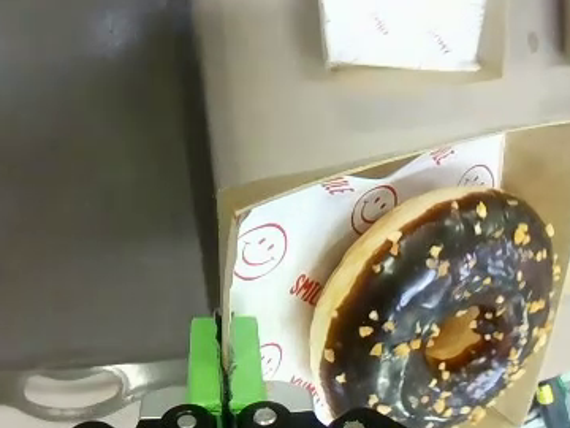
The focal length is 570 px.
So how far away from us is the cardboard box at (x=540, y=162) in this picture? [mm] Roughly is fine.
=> Estimated at 166 millimeters.
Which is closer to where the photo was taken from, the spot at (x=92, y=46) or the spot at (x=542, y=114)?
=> The spot at (x=92, y=46), I think.
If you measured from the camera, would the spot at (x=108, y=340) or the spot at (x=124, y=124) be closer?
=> The spot at (x=124, y=124) is closer to the camera.
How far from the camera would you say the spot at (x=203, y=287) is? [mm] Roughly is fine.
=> I'd estimate 434 millimeters.
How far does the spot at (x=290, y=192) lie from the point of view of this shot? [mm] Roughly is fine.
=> About 135 millimeters from the camera.
